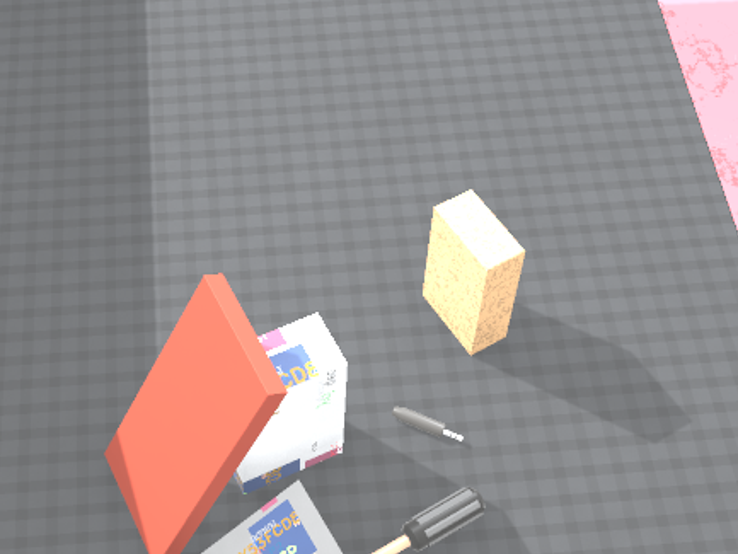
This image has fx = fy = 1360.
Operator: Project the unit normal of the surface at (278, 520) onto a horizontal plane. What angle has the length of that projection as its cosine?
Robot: 62°
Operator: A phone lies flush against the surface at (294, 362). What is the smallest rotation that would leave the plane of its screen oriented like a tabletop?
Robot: 0°
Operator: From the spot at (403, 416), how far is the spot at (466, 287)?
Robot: 4 inches
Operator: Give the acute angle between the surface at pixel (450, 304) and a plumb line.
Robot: 0°
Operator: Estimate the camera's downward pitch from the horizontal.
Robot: 55°
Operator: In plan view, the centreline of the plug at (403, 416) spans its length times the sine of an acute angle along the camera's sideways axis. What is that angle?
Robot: 69°
